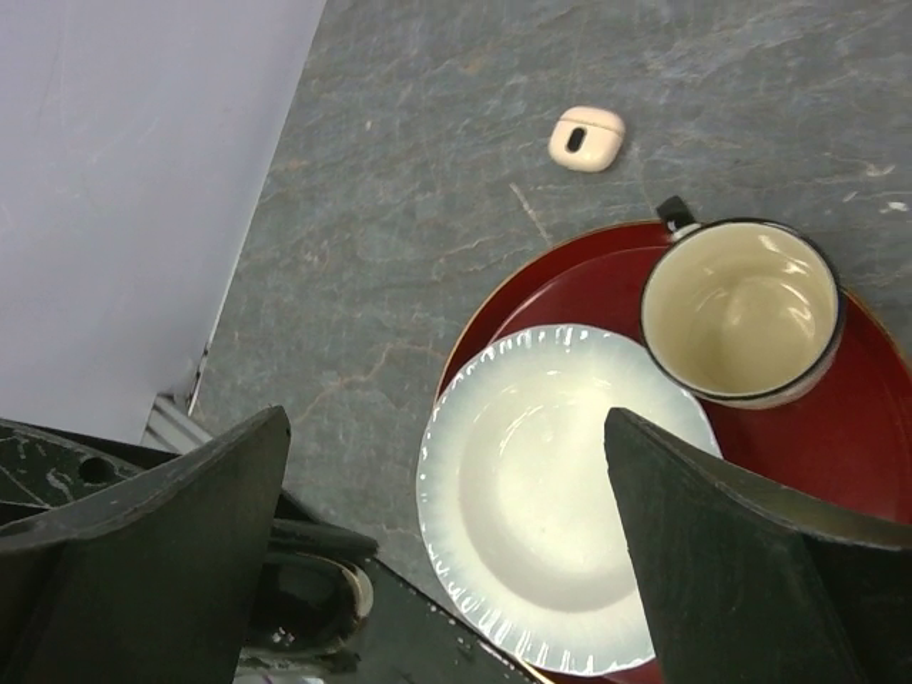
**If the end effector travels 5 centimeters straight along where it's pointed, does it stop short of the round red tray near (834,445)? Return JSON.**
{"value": true}

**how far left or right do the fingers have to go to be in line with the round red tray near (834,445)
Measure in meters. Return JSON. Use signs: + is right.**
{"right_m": 0.21}

